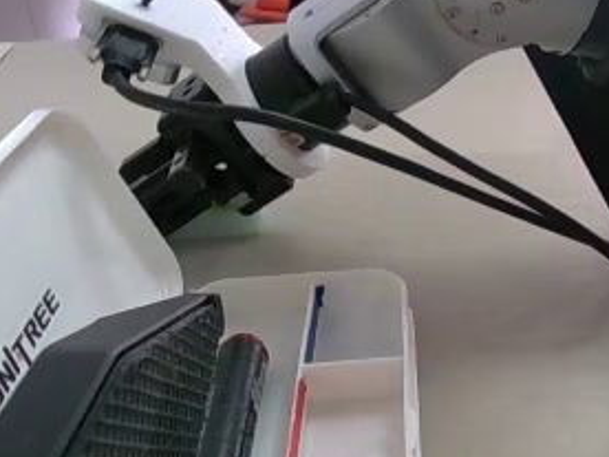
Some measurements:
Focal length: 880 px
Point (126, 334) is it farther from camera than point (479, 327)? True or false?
False.
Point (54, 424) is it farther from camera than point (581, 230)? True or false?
False.
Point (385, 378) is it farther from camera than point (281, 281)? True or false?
False.
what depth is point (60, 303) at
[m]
0.293
